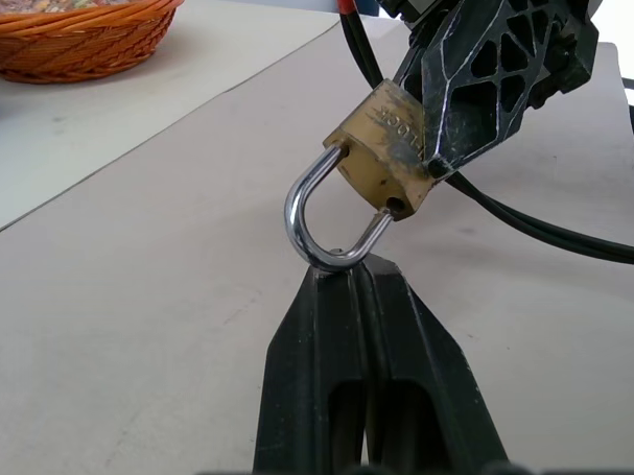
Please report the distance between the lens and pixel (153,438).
Estimated at 15.3 cm.

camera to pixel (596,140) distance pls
That's 33.9 cm.

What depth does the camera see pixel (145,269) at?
About 22.2 cm.

